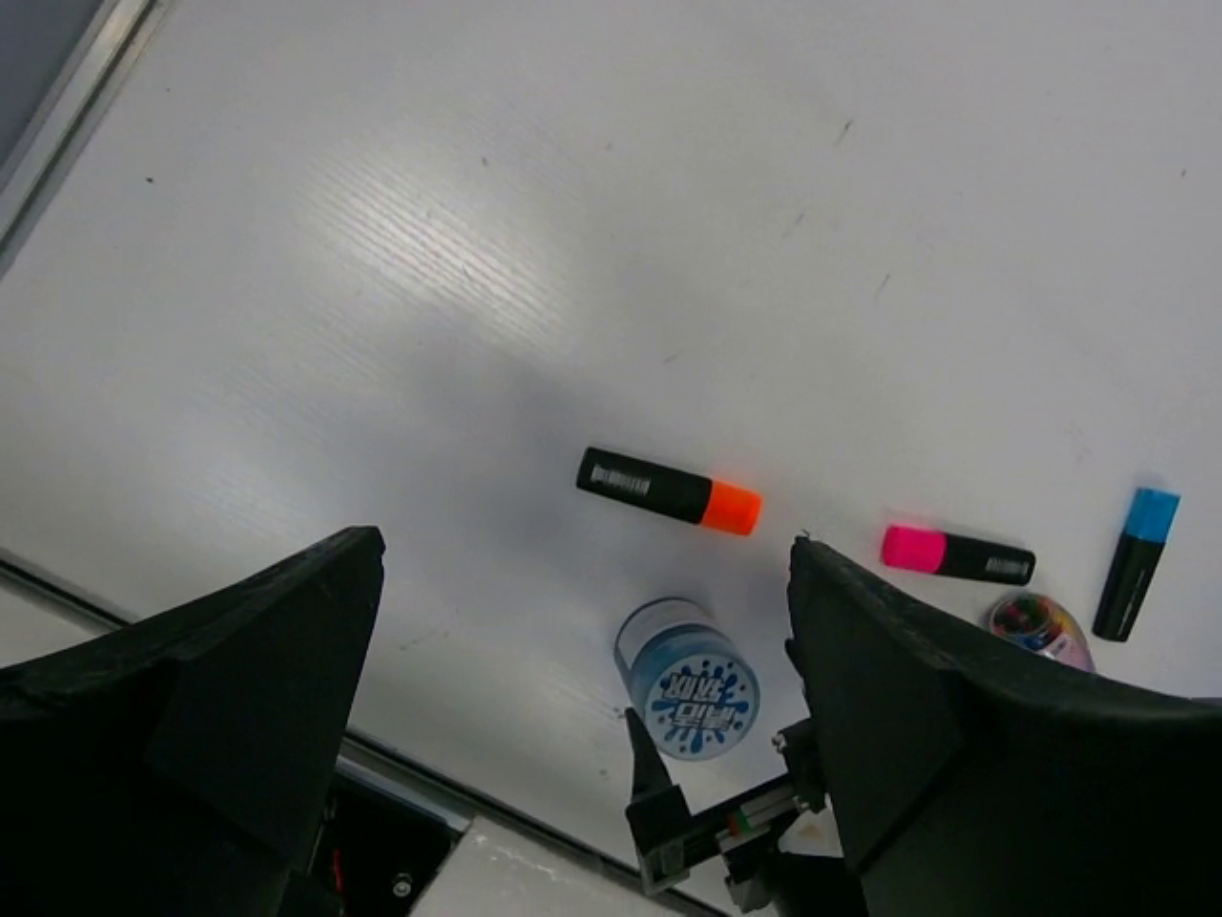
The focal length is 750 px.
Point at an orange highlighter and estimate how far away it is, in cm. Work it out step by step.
Position in the image: (669, 491)
Edge pixels: (580, 465), (756, 517)
Apparent size = √((756 - 580)² + (517 - 465)²) = 184 px
True size ≈ 10.5 cm
Distance from the camera = focal length · true size / apparent size = 750 · 10.5 / 184 = 42.8 cm
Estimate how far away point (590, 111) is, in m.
0.384
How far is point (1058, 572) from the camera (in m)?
0.492
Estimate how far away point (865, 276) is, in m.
0.429
